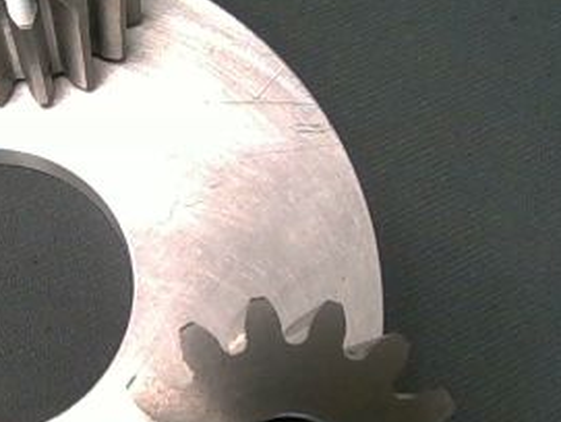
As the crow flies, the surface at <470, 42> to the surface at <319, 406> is 4.1 inches.
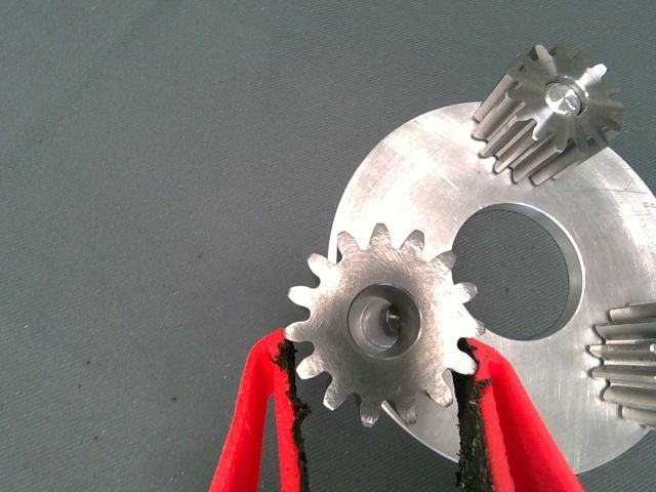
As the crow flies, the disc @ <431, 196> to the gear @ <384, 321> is 2.5 inches.
